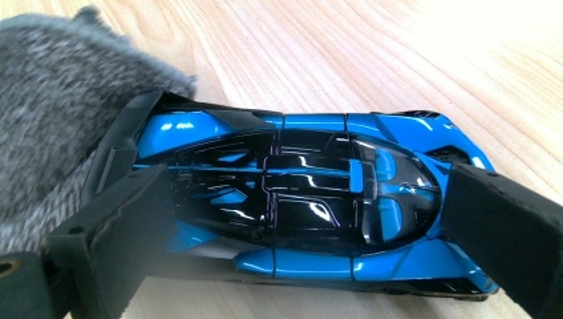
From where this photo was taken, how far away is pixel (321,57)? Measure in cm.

The depth is 16.3 cm.

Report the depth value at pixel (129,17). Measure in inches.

Roughly 7.4 in.

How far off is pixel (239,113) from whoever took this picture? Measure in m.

About 0.115 m.

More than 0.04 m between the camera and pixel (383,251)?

Yes

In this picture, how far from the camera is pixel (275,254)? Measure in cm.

About 9.2 cm from the camera.

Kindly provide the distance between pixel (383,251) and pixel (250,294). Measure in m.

Around 0.052 m.

